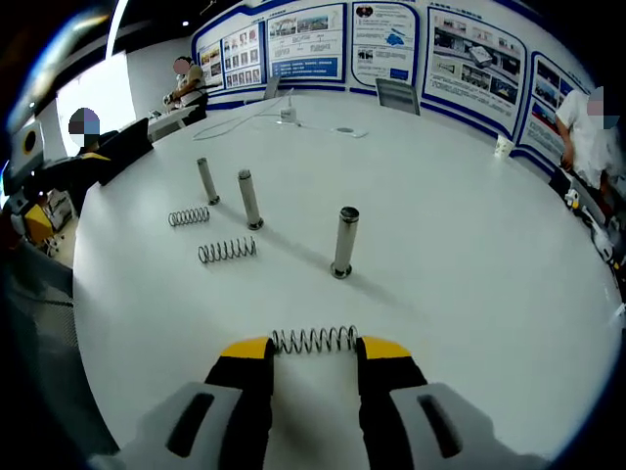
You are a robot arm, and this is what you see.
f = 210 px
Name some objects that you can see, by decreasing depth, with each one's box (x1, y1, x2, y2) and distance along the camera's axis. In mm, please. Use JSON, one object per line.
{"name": "gray chair", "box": [263, 75, 281, 101], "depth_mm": 2013}
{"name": "gray chair", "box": [376, 78, 421, 116], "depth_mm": 1098}
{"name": "silver metal pin", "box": [197, 158, 220, 206], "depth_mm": 208}
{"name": "silver metal pin", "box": [238, 169, 264, 230], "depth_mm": 188}
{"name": "silver metal pin", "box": [331, 207, 359, 279], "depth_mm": 150}

